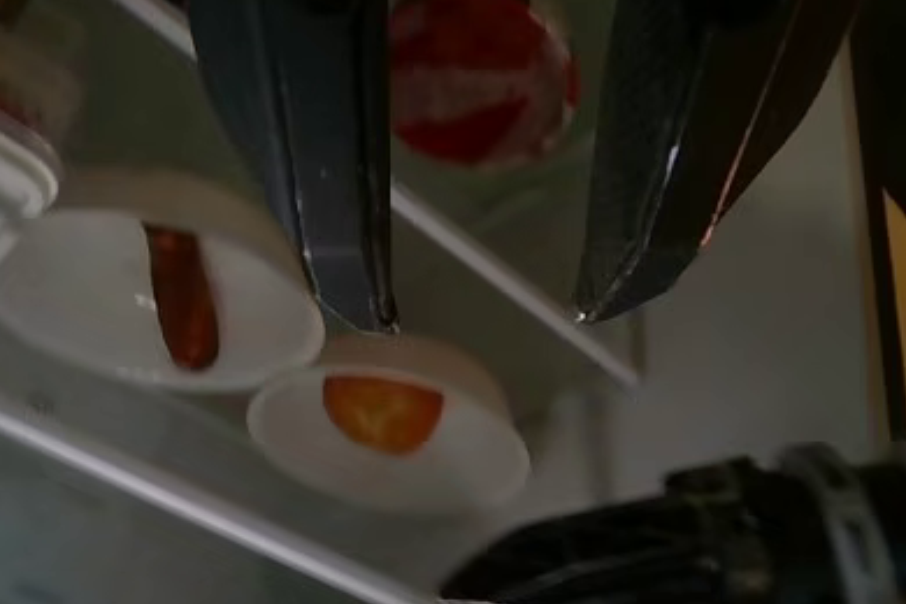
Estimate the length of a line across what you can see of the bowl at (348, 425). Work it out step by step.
Actual size ≈ 16.3 cm
Opposite edges: (249, 425), (512, 425)
Apparent size = 512 − 249 = 263 px
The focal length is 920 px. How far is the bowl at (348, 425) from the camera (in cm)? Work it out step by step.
Distance from the camera = focal length × actual size / apparent size = 920 × 16.3 / 263 = 57.0 cm
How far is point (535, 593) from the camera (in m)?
0.253
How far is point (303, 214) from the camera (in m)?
0.082
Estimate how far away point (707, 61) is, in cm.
6.9
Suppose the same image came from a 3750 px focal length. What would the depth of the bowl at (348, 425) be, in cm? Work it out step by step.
Distance from the camera = focal length × actual size / apparent size = 3750 × 16.3 / 263 = 232.4 cm
